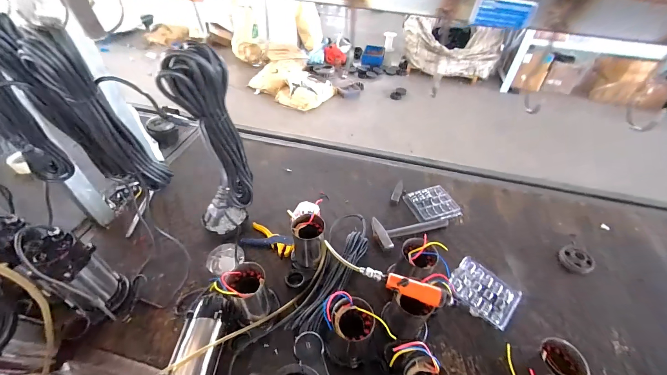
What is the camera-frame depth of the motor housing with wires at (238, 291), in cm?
72.3
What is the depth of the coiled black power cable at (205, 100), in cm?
49.7
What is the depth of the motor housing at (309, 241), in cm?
84.8
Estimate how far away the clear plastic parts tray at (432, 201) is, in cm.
108.8
